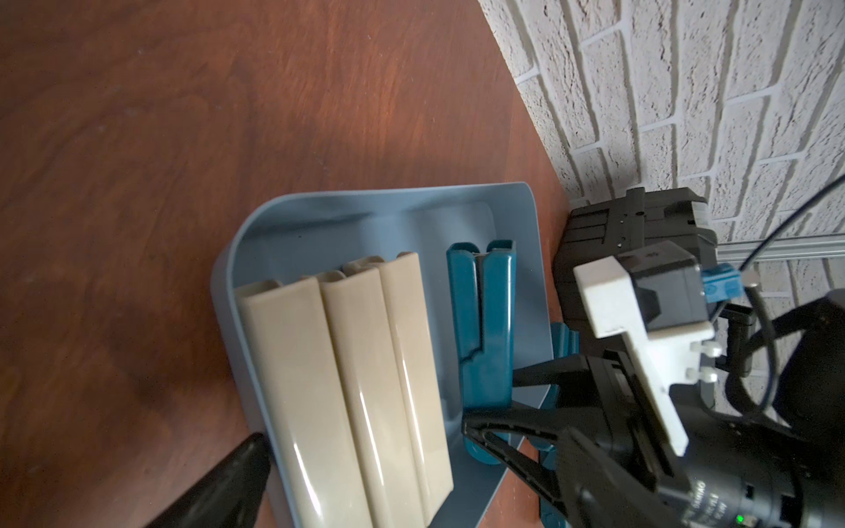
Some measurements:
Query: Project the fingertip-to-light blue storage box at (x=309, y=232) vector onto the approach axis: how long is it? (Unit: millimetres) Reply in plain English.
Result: Along the tool axis, the light blue storage box at (x=309, y=232) sits beyond the tool tip by 76 mm.
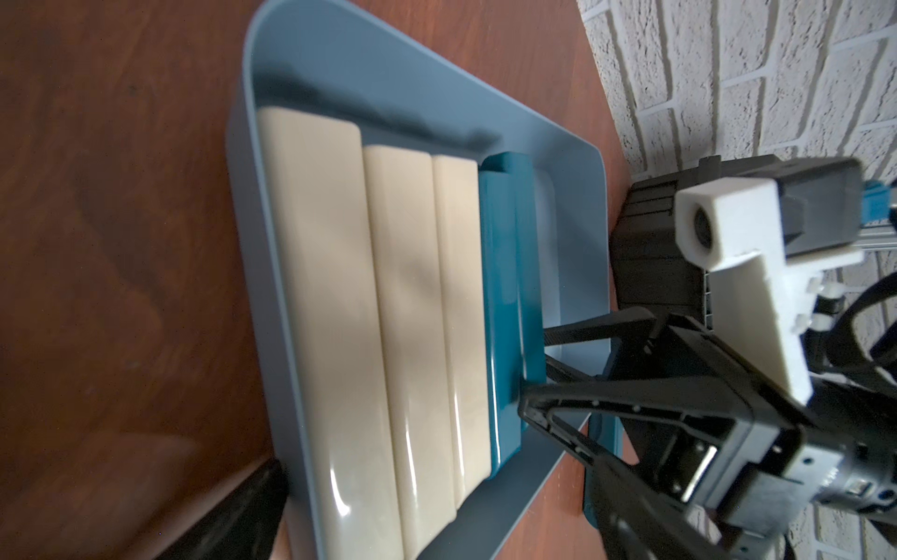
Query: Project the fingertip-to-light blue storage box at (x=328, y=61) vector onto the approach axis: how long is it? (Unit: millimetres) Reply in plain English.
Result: Along the tool axis, the light blue storage box at (x=328, y=61) sits beyond the tool tip by 50 mm.
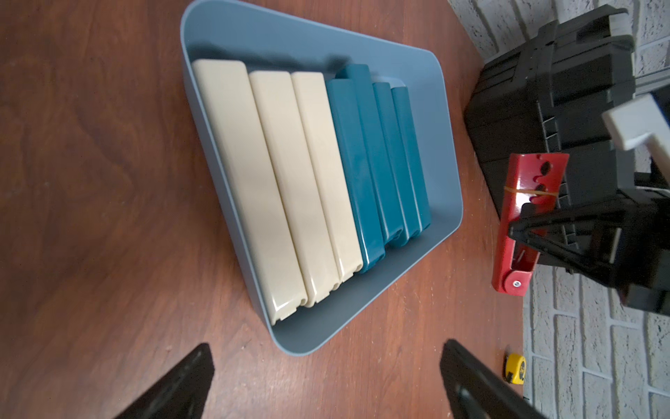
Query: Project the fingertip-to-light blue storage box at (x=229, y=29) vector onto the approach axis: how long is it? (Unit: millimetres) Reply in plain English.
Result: Along the tool axis, the light blue storage box at (x=229, y=29) sits beyond the tool tip by 104 mm.
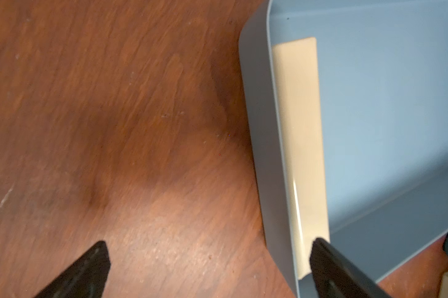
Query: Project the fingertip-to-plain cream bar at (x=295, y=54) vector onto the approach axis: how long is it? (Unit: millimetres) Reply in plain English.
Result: Along the tool axis, the plain cream bar at (x=295, y=54) sits beyond the tool tip by 42 mm.
